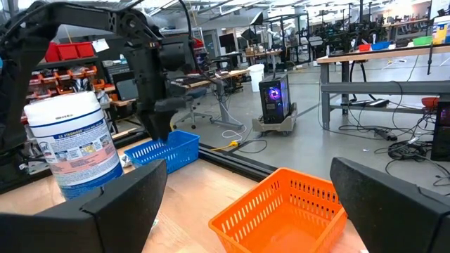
Query: Which is closest to the pincers, the orange tray at (286, 218) or the blue perforated plastic tray at (178, 150)?
Result: the orange tray
